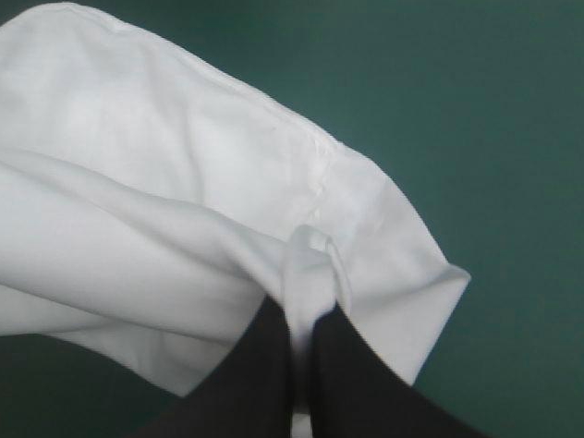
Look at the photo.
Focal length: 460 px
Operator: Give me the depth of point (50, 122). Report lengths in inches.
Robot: 9.0 inches.
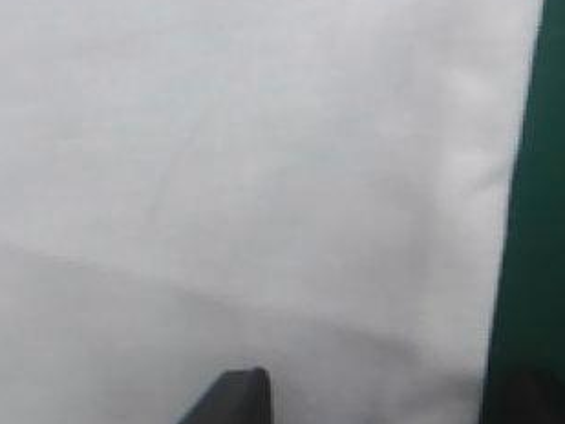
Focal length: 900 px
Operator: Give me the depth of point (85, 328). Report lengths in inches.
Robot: 5.2 inches.
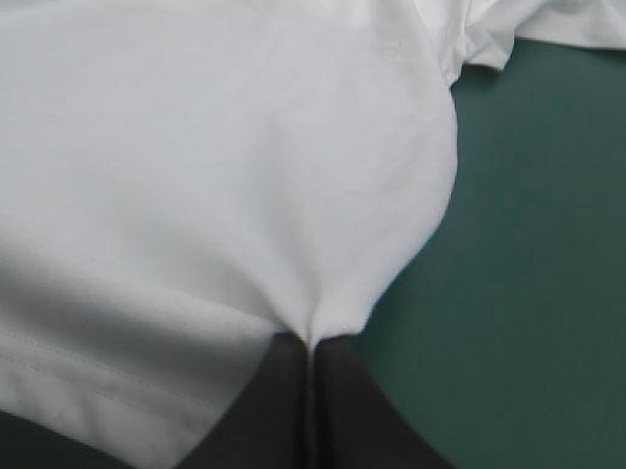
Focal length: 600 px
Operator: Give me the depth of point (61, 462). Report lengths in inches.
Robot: 11.0 inches.
